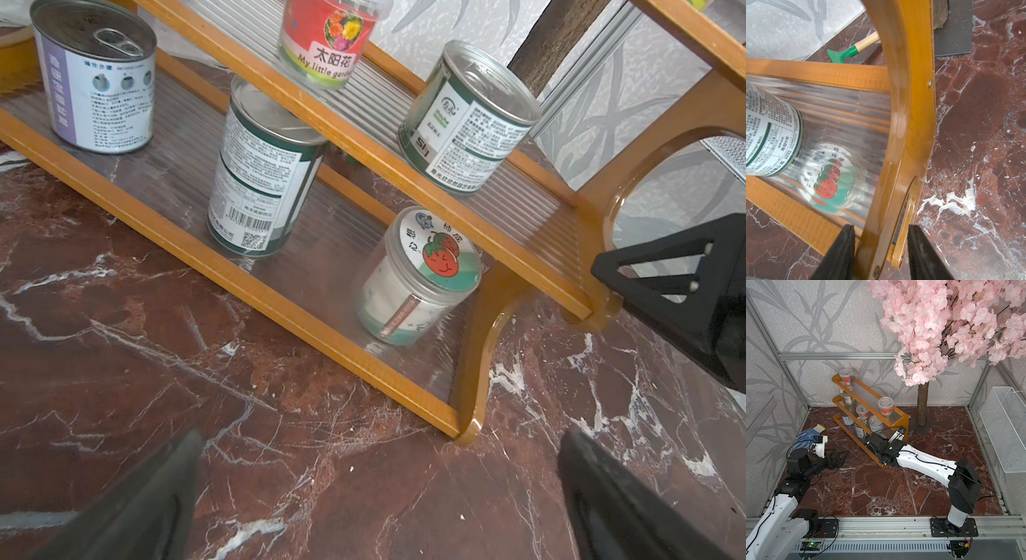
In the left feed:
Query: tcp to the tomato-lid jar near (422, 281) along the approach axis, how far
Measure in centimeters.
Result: 16.7 cm
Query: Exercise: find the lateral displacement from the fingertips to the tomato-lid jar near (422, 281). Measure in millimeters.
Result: 34 mm to the right
